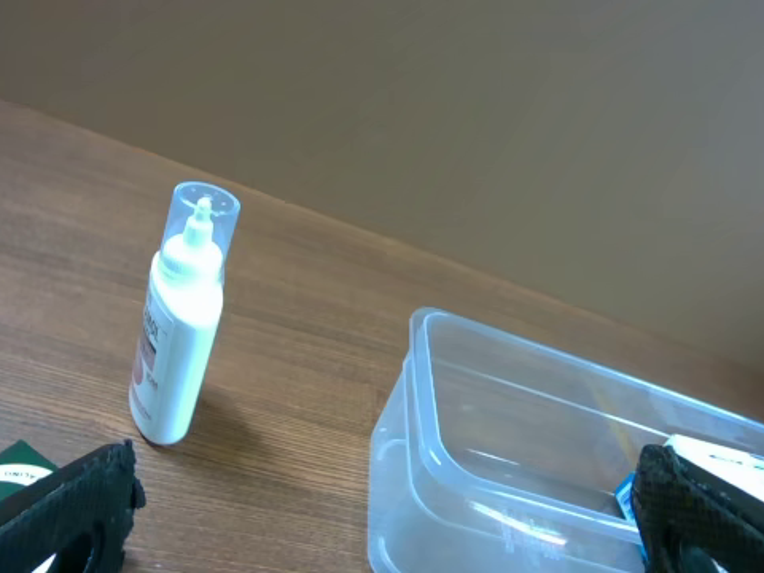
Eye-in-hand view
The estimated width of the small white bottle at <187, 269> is 1.3 inches.
